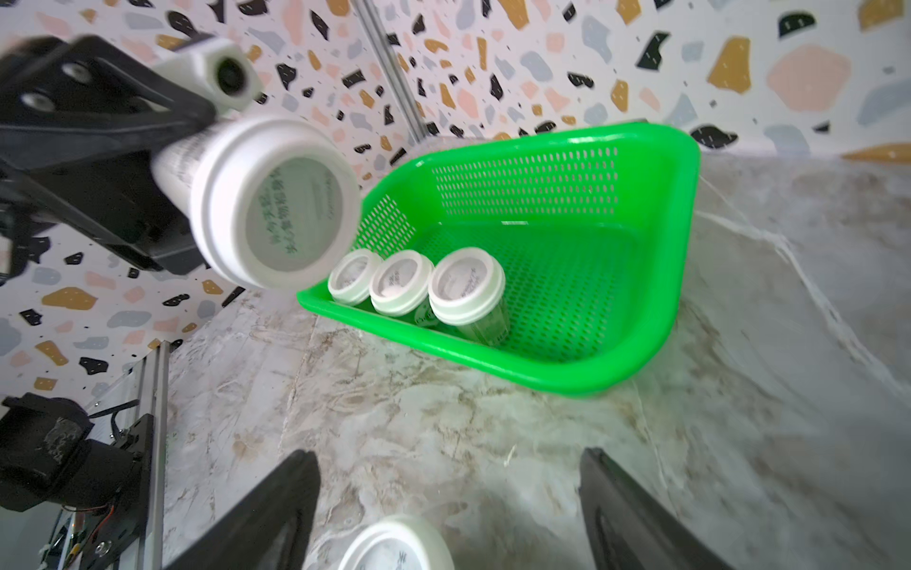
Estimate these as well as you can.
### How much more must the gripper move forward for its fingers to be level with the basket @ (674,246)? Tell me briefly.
The gripper's remaining advance to be level with the basket @ (674,246) is 127 millimeters.

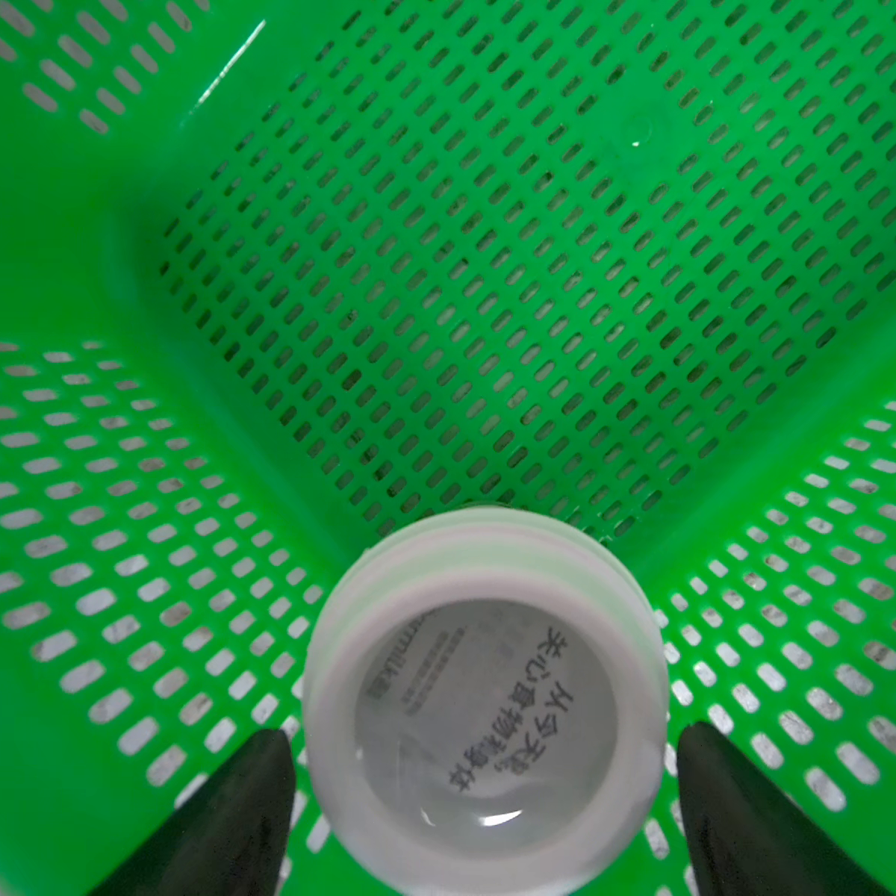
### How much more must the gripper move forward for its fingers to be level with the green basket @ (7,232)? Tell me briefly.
The gripper's remaining advance to be level with the green basket @ (7,232) is 79 millimeters.

